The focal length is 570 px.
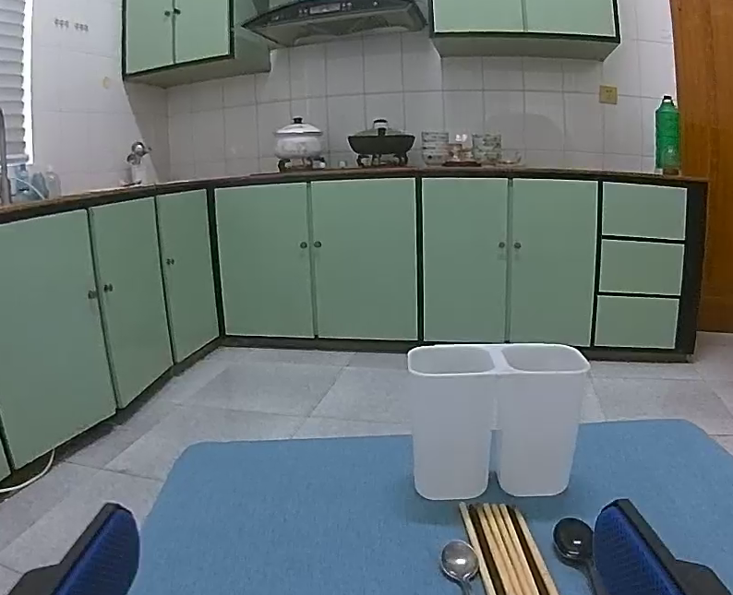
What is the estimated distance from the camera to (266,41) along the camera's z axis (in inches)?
103.00

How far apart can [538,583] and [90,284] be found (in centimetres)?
164.4

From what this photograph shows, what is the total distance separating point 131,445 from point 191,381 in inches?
21.49

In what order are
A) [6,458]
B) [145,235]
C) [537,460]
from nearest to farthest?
[537,460] → [6,458] → [145,235]

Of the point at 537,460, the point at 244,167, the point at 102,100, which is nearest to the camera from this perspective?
the point at 537,460

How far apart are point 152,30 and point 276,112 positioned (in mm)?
778

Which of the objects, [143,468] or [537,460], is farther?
[143,468]

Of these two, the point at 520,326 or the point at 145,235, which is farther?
the point at 520,326

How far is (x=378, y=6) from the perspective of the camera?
84.63 inches

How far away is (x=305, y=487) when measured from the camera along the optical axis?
0.50 m

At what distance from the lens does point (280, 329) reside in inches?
98.78

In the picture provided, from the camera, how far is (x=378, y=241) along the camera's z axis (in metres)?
2.31

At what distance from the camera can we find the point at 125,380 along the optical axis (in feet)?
5.92

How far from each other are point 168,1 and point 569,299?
2.28 meters

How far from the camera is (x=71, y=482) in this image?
1.37 m

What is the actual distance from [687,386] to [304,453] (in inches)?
72.64

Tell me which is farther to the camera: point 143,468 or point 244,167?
point 244,167

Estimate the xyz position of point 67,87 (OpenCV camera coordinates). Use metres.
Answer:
(-1.313, -0.959, 2.137)

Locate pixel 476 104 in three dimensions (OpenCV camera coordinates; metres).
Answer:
(0.524, -0.928, 2.564)

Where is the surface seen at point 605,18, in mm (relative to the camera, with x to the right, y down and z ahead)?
(957, -1146, 1947)

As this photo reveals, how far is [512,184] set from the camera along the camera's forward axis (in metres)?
2.12

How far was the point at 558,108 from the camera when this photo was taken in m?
2.48

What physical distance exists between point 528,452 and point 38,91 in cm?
236.0
